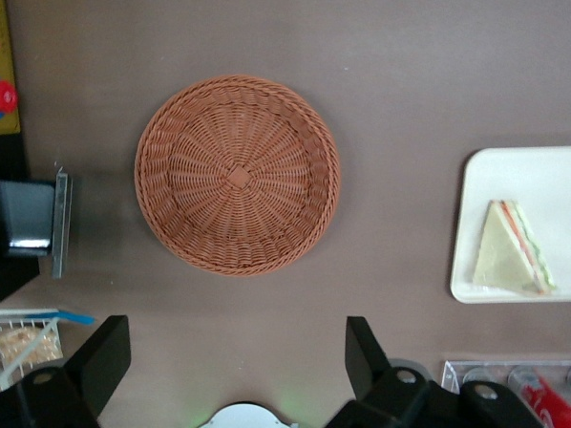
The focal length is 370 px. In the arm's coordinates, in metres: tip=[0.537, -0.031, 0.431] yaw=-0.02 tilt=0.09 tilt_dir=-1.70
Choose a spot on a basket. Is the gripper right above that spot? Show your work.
Basket: pixel (237, 174)
Where the gripper would land: (260, 170)
Error right in the image ~ -0.036 m
Error up in the image ~ -0.006 m
Image right, in the arm's axes = (cos(yaw), sin(yaw)) = (cos(-0.02), sin(-0.02)) = (1.000, -0.020)
Image up, in the arm's axes = (-sin(yaw), cos(yaw)) = (0.020, 1.000)
Move = error right * image right + error up * image up = -0.036 * (1.000, -0.020) + (-0.006) * (0.020, 1.000) = (-0.036, -0.005) m
Goal = tip + move = (0.537, -0.031) + (-0.036, -0.005) = (0.501, -0.036) m
Distance to move = sqrt((-0.036)**2 + (-0.005)**2) = 0.036 m
Lined up (within 0.02 m)? 0.036 >= 0.02, so no
